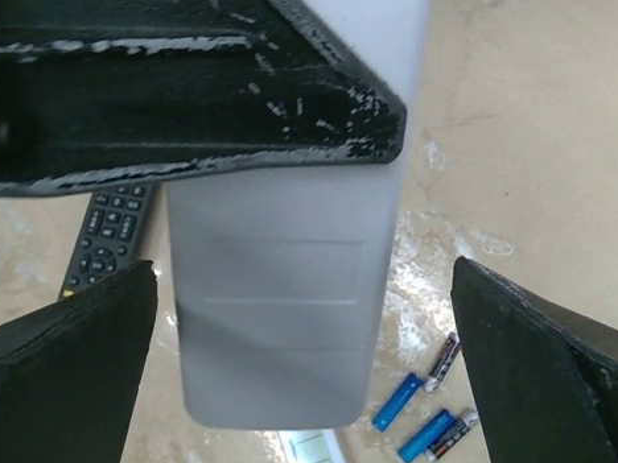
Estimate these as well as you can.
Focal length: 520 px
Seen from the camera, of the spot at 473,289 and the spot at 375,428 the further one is the spot at 375,428.
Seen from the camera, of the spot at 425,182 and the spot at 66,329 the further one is the spot at 425,182.
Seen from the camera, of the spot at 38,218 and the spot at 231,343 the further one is the spot at 38,218.
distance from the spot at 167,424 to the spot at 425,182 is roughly 25.1 cm
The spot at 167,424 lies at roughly 36.8 cm from the camera.
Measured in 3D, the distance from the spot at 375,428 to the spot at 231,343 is 24.5 cm.
